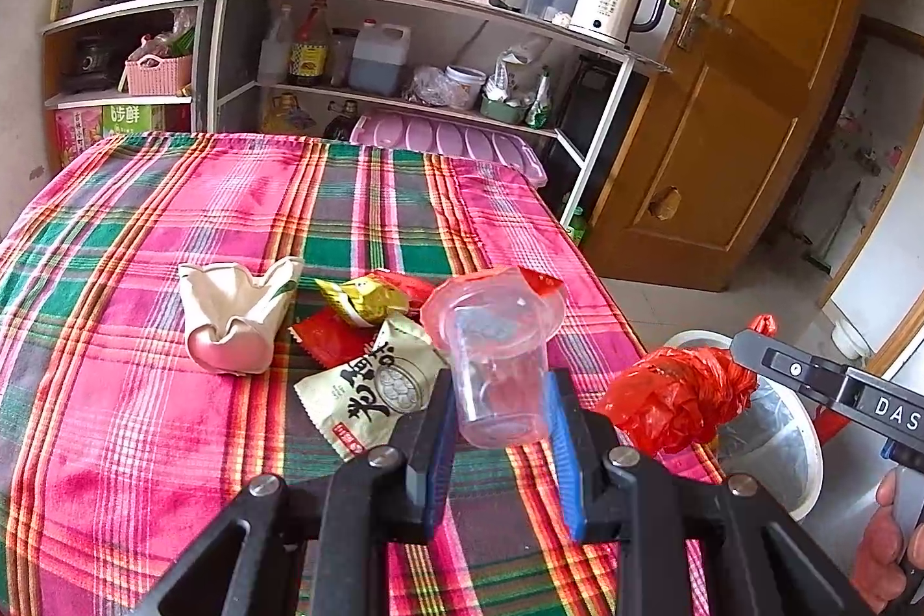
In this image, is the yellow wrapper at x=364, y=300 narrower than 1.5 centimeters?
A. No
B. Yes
A.

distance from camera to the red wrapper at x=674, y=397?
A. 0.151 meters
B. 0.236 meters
A.

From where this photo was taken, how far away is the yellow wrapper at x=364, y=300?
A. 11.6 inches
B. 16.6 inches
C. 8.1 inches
C.

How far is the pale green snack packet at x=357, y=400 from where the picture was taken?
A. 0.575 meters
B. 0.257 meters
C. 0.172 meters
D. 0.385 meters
C.

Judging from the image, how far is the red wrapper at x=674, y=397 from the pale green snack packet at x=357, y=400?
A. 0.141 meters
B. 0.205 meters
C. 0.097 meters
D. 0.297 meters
A.

